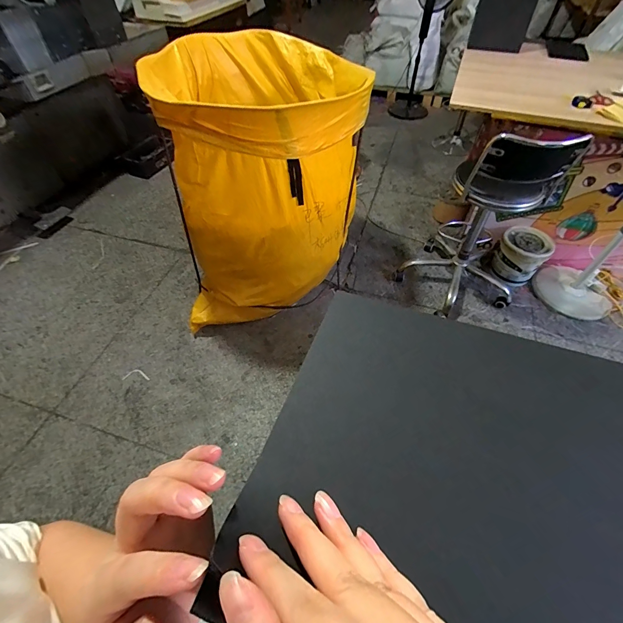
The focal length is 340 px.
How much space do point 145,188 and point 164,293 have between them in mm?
1149

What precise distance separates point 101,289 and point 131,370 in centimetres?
60.2

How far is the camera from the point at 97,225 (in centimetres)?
217.3

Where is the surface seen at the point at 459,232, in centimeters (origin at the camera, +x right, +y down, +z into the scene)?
(98.6, -52.2, 227.5)

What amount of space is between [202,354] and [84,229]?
1.29 meters

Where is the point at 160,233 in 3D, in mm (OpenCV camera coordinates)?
(-980, -504, 2225)

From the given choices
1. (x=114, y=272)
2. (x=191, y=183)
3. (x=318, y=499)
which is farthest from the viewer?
(x=114, y=272)

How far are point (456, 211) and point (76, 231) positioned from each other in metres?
2.46

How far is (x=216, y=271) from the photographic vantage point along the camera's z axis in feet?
4.82

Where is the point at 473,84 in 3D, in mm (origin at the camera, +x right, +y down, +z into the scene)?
(828, -1166, 1757)

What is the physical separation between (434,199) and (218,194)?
1.83 meters

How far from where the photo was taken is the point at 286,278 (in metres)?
1.46

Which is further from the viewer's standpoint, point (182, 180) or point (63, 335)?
point (63, 335)

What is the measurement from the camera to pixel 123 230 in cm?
217.9

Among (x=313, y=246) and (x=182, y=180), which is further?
(x=313, y=246)

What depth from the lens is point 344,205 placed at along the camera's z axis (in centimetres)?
146.6

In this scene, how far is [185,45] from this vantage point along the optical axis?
4.294ft

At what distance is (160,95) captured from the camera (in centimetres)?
109.8

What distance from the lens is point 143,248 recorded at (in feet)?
6.90

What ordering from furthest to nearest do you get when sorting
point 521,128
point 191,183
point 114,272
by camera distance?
point 114,272 → point 521,128 → point 191,183

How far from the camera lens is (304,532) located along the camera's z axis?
154 millimetres

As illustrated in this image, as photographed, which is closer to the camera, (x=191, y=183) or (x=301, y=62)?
(x=191, y=183)

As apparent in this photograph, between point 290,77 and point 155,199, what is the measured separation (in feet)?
4.50
